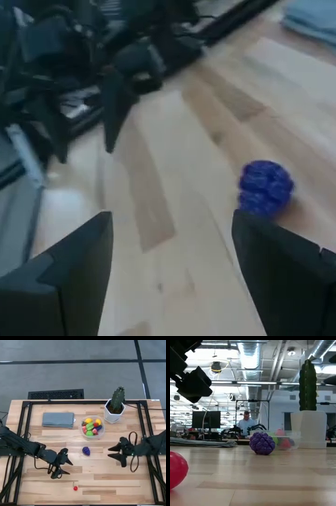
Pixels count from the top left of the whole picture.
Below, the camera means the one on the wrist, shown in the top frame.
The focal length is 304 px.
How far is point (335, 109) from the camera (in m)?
0.328
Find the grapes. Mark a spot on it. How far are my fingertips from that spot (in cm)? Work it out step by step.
Where the fingertips would meet: at (173, 221), depth ≈ 10.9 cm
Grapes: at (266, 187), depth ≈ 25.8 cm
Ahead = object depth - fingertip depth = 25.8 - 10.9 = 14.9 cm
Right of the fingertips ≈ 9.4 cm
Down from the fingertips ≈ -0.4 cm
Straight-line distance = √(ahead² + right² + down²) = √(14.9² + 9.4² + (-0.4)²) = 17.6 cm
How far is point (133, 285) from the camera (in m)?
0.317
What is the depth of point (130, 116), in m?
0.620
